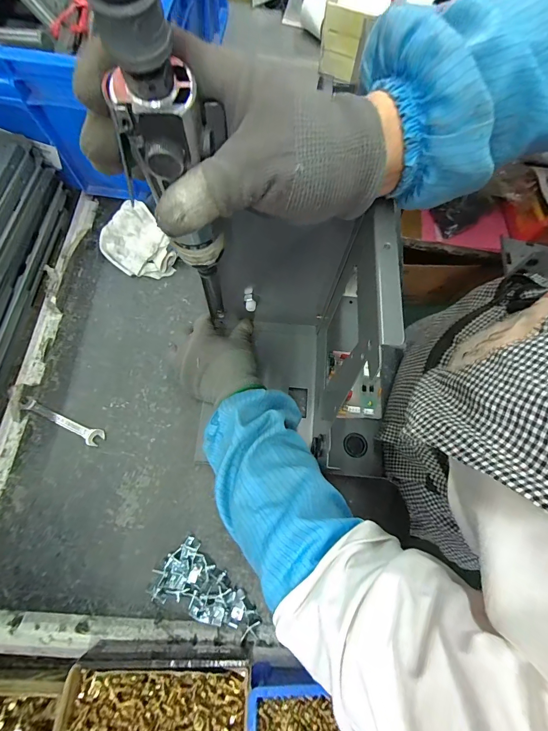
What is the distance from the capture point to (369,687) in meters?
0.173

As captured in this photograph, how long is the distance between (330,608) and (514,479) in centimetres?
13.5

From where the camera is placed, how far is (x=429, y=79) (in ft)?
0.543

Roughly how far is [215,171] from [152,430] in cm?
34.6

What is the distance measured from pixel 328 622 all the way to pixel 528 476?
0.143 meters

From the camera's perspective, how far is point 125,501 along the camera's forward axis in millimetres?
402

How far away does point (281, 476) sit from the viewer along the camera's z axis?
0.299 metres

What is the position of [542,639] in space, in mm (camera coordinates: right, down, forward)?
(109, 111, 135)

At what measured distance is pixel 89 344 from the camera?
0.474 meters

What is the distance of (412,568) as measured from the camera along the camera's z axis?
8.33 inches

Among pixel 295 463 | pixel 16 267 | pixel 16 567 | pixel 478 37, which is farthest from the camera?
pixel 16 267

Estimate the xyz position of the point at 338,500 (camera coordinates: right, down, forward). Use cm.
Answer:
(5.9, 12.3, 30.6)

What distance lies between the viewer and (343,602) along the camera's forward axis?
210mm

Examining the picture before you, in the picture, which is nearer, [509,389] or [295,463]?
[509,389]

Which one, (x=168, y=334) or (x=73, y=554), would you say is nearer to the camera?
(x=73, y=554)

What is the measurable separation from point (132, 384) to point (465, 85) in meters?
0.440

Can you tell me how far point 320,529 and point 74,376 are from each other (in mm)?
383

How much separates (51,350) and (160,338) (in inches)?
5.93

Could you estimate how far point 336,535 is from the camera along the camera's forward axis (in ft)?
0.862

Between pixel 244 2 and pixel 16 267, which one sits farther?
pixel 244 2

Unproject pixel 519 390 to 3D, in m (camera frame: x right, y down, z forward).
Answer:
(0.130, 0.013, 0.177)

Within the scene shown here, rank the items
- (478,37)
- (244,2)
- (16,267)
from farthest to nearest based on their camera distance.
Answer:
(244,2)
(16,267)
(478,37)

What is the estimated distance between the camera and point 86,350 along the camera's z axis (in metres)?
0.471
